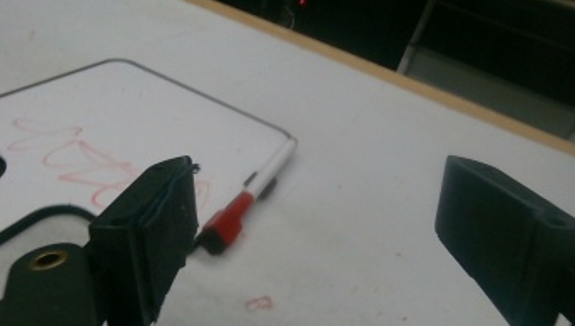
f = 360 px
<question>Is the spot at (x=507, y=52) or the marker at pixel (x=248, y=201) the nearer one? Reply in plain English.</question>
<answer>The nearer to the camera, of the spot at (x=507, y=52) and the marker at pixel (x=248, y=201), is the marker at pixel (x=248, y=201).</answer>
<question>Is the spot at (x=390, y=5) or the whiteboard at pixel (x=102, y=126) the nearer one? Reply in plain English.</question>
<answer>The nearer to the camera, of the spot at (x=390, y=5) and the whiteboard at pixel (x=102, y=126), is the whiteboard at pixel (x=102, y=126).</answer>
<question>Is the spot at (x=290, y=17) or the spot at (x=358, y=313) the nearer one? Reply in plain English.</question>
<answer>The nearer to the camera, of the spot at (x=290, y=17) and the spot at (x=358, y=313), is the spot at (x=358, y=313).</answer>
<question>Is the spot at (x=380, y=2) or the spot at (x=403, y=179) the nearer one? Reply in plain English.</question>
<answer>The nearer to the camera, of the spot at (x=380, y=2) and the spot at (x=403, y=179), is the spot at (x=403, y=179).</answer>
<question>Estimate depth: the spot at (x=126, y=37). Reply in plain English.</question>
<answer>From the look of it, the spot at (x=126, y=37) is 40.4 centimetres from the camera.</answer>
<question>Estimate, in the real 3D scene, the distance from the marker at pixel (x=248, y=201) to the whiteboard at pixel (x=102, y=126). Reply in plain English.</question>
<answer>The actual distance between the marker at pixel (x=248, y=201) and the whiteboard at pixel (x=102, y=126) is close to 13.0 centimetres.</answer>
